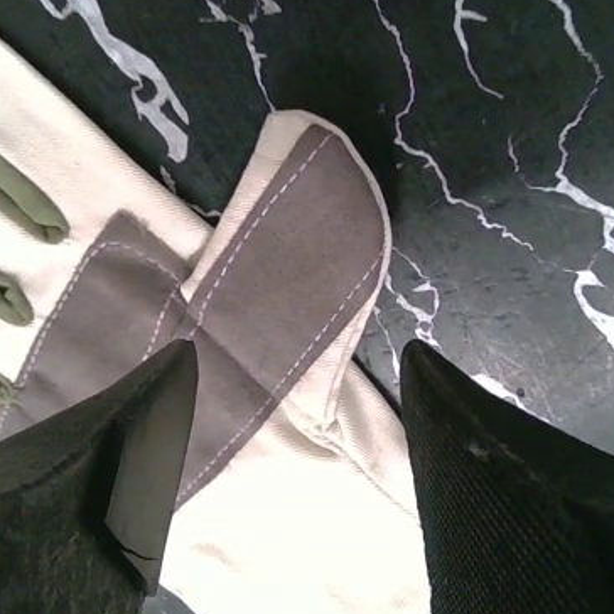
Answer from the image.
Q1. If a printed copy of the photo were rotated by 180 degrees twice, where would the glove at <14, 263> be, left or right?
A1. left

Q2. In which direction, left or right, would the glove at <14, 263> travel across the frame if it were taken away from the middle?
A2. left

